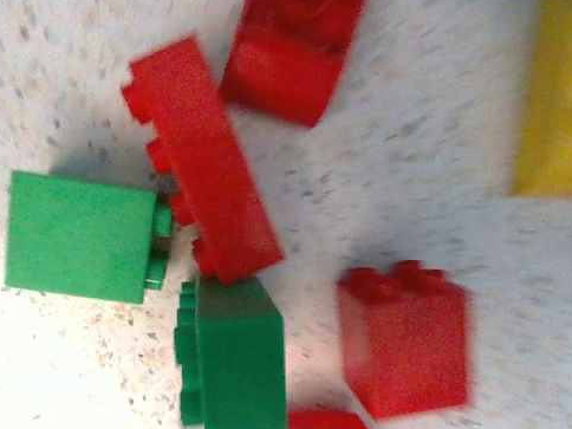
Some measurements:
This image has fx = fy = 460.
<question>Is the green block at (x=80, y=236) narrow enough for fingers limited to a 6 centimetres opening?
[1] Yes [2] No</question>
<answer>1</answer>
<question>Is the red square block at (x=403, y=319) narrow enough to fit between fingers that open to 6 centimetres?
[1] Yes [2] No</question>
<answer>1</answer>
<question>Which direction on screen, down or up, brings the green block at (x=80, y=236) to the yellow lego at (x=556, y=166)?
[1] up [2] down</question>
<answer>1</answer>
<question>Toward the green block at (x=80, y=236): must the yellow lego at (x=556, y=166) shift left or right in the frame?
[1] left [2] right</question>
<answer>1</answer>
<question>Given that the green block at (x=80, y=236) won't move, must the red square block at (x=403, y=319) go left or right to reach it?
[1] right [2] left</question>
<answer>2</answer>
<question>Which direction on screen, down or up, brings the red square block at (x=403, y=319) to the green block at (x=80, y=236)?
[1] down [2] up</question>
<answer>2</answer>
